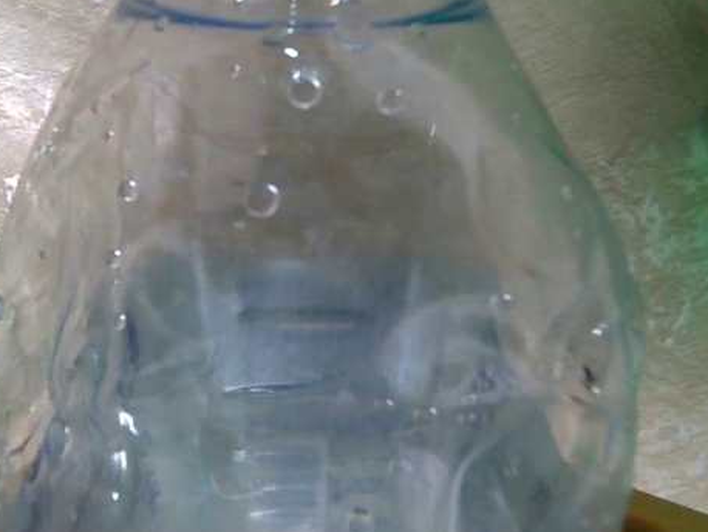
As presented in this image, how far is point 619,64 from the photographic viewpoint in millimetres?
82

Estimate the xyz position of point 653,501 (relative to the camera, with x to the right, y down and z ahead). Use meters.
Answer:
(0.035, 0.028, 0.075)

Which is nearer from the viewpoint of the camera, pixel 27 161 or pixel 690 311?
pixel 27 161

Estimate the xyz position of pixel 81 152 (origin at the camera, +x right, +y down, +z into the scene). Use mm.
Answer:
(-35, -15, 76)

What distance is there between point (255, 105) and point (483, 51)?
30 mm

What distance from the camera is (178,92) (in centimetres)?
7.4

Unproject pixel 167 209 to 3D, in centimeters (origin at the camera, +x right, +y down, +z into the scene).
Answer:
(-2.3, -0.7, 7.4)

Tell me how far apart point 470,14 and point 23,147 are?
0.204 ft

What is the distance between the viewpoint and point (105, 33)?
0.074m

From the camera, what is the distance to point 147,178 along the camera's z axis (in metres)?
0.074

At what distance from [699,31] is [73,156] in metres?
0.082

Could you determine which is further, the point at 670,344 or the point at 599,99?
the point at 670,344

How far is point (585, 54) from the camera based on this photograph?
0.081 metres

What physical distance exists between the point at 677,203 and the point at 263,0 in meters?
0.066

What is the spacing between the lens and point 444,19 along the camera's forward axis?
7.6 cm

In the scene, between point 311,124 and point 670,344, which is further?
point 670,344

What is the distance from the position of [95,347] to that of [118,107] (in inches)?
1.23

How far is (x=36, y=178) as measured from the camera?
0.079 meters

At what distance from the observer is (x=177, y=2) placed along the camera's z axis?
7.2cm

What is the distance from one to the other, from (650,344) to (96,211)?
0.294ft

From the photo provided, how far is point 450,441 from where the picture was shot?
59 mm
